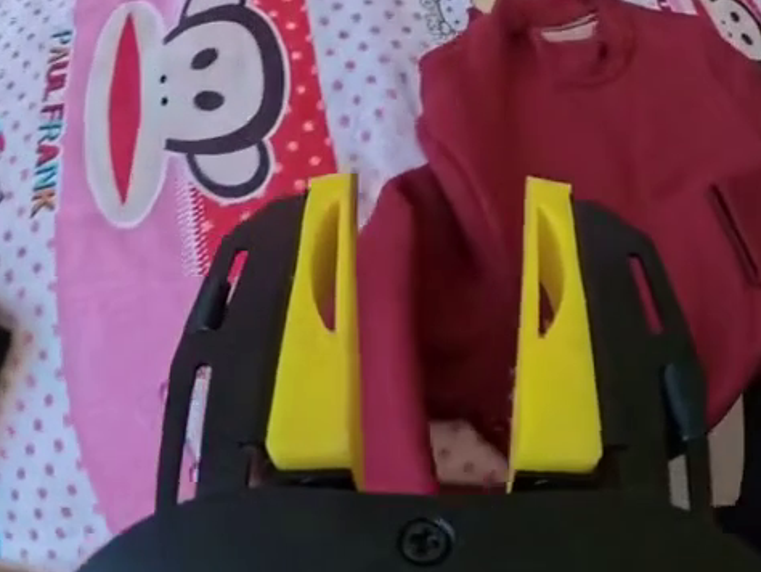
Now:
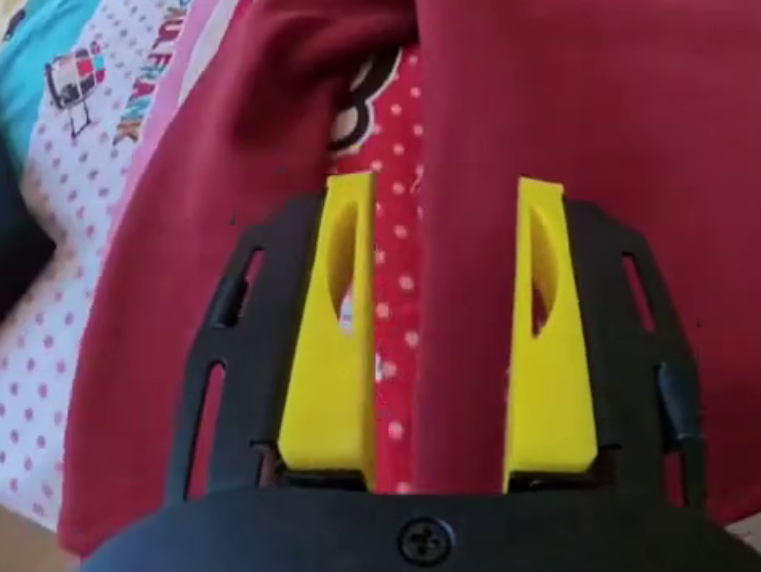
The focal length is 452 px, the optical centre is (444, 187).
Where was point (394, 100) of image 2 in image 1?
[289, 136]
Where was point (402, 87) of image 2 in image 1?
[295, 121]
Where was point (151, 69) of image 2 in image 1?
[50, 128]
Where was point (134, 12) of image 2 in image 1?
[16, 57]
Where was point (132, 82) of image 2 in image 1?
[34, 146]
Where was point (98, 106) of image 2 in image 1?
[7, 177]
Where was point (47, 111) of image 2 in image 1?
out of view
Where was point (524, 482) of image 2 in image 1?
on the gripper
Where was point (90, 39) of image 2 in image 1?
out of view
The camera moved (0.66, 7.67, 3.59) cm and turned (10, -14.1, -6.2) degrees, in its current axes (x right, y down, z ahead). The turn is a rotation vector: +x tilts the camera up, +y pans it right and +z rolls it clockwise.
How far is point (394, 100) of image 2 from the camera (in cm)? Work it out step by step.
Same point in image 1: (289, 136)
Lens distortion: small
With the camera's turn undone = (289, 136) rotated by (-10, 14.1, 6.2) degrees = (408, 206)
Parallax in y = 206 - 100 = 106 px
Pixels from centre = 206 - 187 = 19 px
Depth = (focal length * move down - pixels from centre * move ahead) / parallax = (452 * 7.67 - 19 * 3.59) / 106 = (3466.84 - 68.21) / 106 = 3398.63 / 106 = 32.1 cm
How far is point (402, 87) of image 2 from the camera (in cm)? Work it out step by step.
Same point in image 1: (295, 121)
Lens distortion: small
With the camera's turn undone = (295, 121) rotated by (-10, 14.1, 6.2) degrees = (416, 193)
Parallax in y = 193 - 87 = 106 px
Pixels from centre = 193 - 187 = 6 px
Depth = (focal length * move down - pixels from centre * move ahead) / parallax = (452 * 7.67 - 6 * 3.59) / 106 = (3466.84 - 21.54) / 106 = 3445.3 / 106 = 32.5 cm
